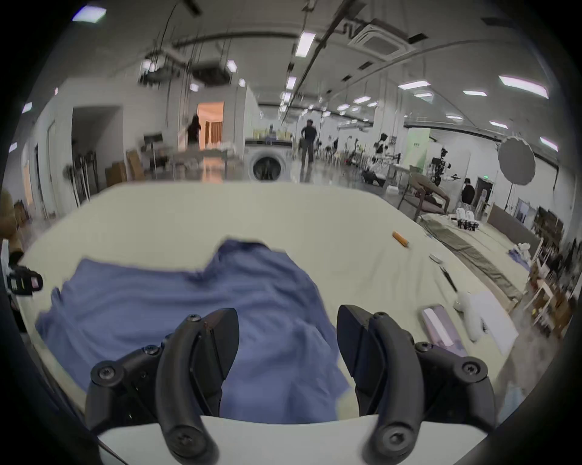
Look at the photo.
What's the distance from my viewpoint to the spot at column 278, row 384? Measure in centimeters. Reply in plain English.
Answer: The z-distance from the camera to the spot at column 278, row 384 is 16.9 centimeters.
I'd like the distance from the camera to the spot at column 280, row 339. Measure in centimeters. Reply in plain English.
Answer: The spot at column 280, row 339 is at a depth of 22.1 centimeters.
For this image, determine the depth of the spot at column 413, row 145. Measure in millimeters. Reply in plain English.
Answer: From the viewpoint of this photo, the spot at column 413, row 145 is 3875 millimeters away.
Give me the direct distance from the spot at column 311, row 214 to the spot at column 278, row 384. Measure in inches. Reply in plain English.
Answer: The straight-line distance between the spot at column 311, row 214 and the spot at column 278, row 384 is 21.2 inches.
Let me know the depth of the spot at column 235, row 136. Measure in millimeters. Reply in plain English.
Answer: The z-distance from the camera to the spot at column 235, row 136 is 5668 millimeters.
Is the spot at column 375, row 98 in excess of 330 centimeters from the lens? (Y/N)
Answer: Y.
